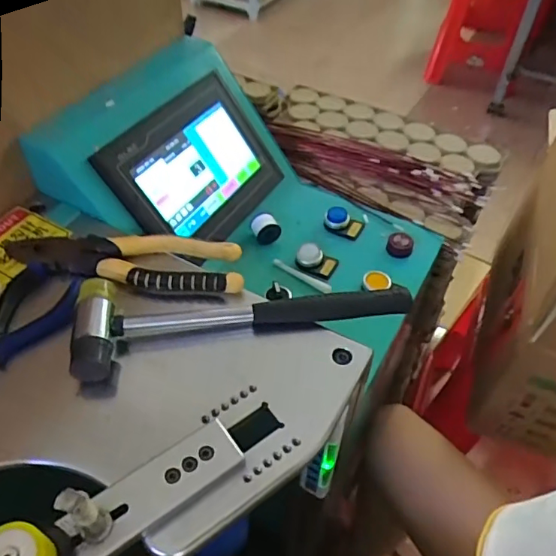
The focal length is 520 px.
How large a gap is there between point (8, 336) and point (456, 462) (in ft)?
1.683

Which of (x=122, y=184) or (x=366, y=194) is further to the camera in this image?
(x=366, y=194)

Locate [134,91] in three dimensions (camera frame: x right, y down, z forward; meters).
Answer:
(-0.152, -0.197, 0.549)

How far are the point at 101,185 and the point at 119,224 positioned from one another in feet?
0.128

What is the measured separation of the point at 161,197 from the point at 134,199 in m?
0.033

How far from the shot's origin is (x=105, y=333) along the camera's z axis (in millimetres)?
381

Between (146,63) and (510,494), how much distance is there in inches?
47.21

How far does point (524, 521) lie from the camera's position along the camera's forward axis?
13.85 inches

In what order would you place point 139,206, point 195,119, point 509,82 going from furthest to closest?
point 509,82, point 195,119, point 139,206

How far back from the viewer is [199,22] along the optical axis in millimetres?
2539

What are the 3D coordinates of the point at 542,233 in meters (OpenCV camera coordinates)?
(0.353, -0.060, 0.693)

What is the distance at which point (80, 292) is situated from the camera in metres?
0.403

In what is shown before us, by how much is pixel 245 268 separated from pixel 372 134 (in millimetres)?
338

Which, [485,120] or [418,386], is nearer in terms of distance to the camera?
[418,386]

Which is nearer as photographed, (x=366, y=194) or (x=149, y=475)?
(x=149, y=475)

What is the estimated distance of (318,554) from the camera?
95.1cm

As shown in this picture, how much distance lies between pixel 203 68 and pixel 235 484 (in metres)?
0.466

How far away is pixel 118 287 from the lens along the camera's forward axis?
435 millimetres

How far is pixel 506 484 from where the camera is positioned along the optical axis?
3.982 ft

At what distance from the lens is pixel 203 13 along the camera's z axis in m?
2.504

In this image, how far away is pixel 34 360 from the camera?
15.56 inches

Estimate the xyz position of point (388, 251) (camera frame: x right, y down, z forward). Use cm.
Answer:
(12.6, -3.1, 59.5)

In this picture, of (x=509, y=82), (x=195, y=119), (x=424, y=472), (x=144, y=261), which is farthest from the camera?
(x=509, y=82)
